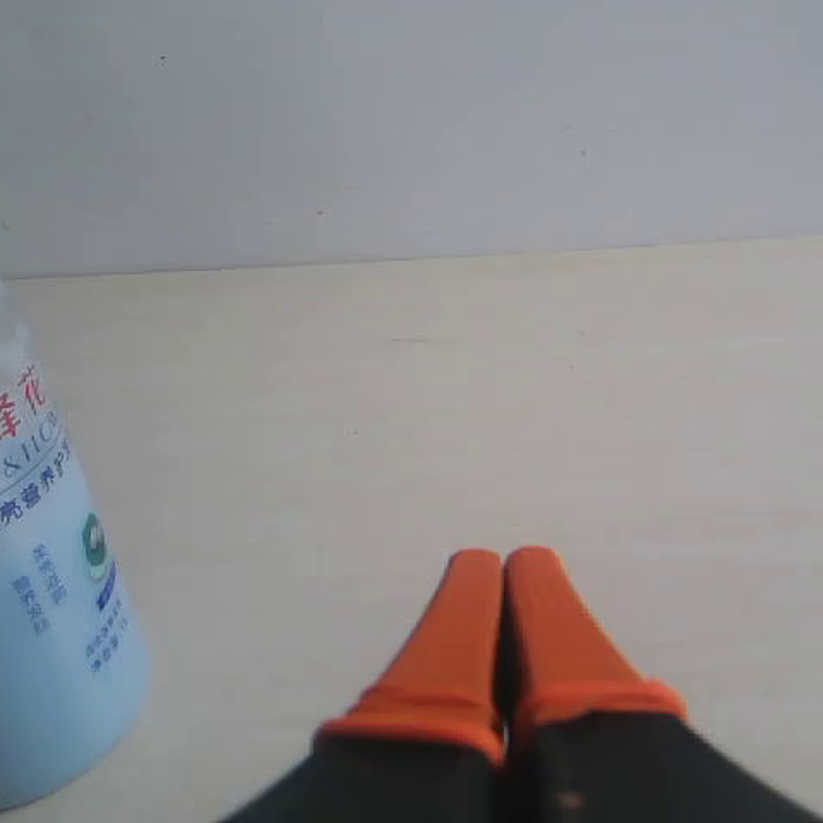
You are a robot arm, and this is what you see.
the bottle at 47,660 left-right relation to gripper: Left
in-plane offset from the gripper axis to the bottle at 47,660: 14.6 cm to the left, then 11.0 cm down
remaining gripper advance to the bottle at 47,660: 13.0 cm
